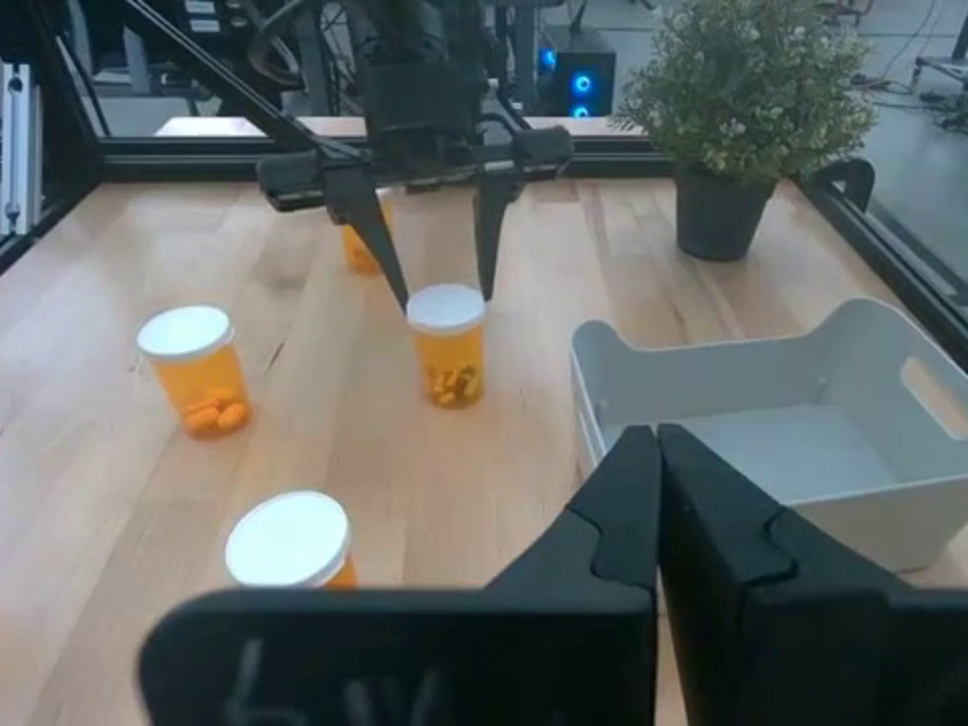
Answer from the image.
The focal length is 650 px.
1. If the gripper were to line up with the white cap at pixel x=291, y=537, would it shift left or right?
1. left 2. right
1.
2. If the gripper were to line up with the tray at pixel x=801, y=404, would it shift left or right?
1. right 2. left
1.
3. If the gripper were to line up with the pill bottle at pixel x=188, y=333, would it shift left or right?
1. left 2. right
1.
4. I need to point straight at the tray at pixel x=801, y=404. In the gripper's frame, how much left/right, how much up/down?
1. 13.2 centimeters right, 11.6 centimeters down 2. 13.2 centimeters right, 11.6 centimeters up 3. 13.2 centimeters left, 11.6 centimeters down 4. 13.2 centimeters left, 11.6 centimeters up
1.
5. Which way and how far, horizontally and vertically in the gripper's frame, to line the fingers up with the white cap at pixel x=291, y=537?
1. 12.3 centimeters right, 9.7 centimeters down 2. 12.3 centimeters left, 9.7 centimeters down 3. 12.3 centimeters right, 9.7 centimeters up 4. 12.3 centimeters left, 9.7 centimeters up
2.
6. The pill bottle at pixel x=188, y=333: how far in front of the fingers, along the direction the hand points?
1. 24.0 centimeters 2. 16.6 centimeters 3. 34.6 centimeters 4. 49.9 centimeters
1.
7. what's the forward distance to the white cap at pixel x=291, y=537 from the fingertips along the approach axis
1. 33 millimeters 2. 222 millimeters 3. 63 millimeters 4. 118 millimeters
4.
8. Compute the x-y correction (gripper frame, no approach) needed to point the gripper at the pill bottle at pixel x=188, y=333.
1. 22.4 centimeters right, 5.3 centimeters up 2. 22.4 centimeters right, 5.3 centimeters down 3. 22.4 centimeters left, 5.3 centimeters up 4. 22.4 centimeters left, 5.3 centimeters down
4.
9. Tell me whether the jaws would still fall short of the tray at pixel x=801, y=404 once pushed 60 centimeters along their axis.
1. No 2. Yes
1.
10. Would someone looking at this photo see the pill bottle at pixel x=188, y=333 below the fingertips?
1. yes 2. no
2.
